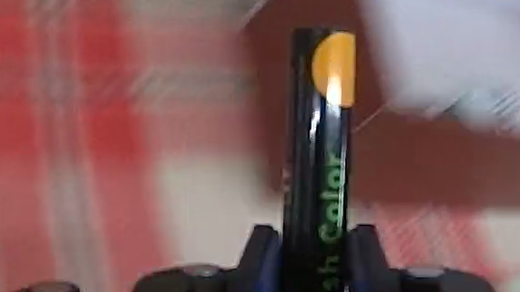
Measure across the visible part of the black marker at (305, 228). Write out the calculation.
Real size ≈ 1.3 cm
Opposite edges: (282, 228), (346, 230)
Apparent size = sqrt((346 - 282)^2 + (230 - 228)^2) = 64 px
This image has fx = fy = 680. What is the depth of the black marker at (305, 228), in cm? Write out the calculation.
Distance = focal length * real size / apparent size = 680 * 1.3 / 64 = 13.8 cm
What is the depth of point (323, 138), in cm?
13.2
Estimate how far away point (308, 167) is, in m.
0.131
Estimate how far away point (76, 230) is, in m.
0.269
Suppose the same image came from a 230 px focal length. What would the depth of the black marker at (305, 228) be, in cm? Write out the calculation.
Distance = focal length * real size / apparent size = 230 * 1.3 / 64 = 4.7 cm
